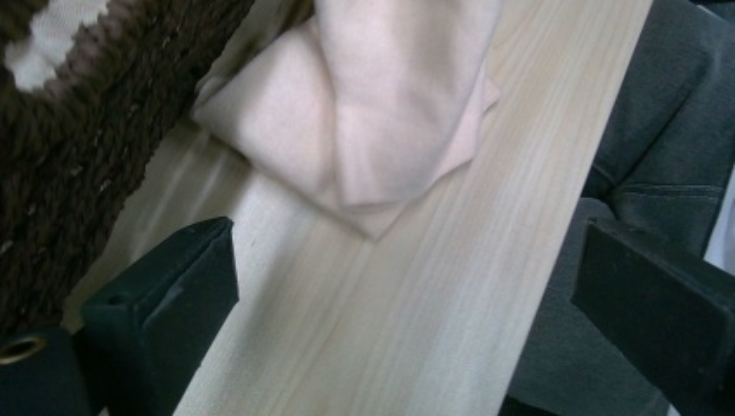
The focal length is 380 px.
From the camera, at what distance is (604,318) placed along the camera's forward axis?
8.2 centimetres

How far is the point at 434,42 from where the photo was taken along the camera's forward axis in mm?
123

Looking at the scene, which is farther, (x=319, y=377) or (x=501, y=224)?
(x=501, y=224)

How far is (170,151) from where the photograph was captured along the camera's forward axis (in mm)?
147

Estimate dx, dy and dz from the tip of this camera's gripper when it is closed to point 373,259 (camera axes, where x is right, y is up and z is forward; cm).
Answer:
(-0.7, -1.4, 4.5)

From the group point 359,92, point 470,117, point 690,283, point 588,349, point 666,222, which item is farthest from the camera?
point 666,222

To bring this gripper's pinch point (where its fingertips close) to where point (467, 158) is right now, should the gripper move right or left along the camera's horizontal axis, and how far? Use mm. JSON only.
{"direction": "right", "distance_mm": 33}

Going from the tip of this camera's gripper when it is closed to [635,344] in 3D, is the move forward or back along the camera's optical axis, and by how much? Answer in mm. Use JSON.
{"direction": "back", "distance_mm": 39}

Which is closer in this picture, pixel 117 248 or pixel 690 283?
pixel 690 283

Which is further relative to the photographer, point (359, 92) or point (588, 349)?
point (588, 349)

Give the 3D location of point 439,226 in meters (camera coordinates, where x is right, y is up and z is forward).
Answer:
(0.032, -0.008, 0.166)

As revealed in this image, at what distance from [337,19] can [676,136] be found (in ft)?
0.986

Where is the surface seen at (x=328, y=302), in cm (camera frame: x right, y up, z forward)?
(-1.6, -3.8, 15.2)

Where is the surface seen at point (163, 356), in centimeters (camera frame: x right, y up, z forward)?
(-3.5, -2.5, 6.3)

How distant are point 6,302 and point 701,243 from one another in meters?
0.371

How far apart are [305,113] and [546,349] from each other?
0.235 meters

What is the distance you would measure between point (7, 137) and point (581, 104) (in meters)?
0.218

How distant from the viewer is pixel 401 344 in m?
0.156

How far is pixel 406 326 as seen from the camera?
0.518ft

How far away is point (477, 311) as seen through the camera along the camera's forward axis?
0.165 meters

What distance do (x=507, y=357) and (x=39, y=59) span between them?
21.4 cm

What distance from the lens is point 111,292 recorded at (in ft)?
0.198

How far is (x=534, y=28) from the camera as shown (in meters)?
0.191

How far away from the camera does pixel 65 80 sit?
0.085 metres

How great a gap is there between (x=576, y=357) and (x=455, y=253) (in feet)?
0.542

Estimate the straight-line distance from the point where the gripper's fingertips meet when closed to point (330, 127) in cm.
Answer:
5.0

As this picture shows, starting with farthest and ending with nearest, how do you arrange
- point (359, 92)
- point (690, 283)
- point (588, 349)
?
point (588, 349), point (359, 92), point (690, 283)
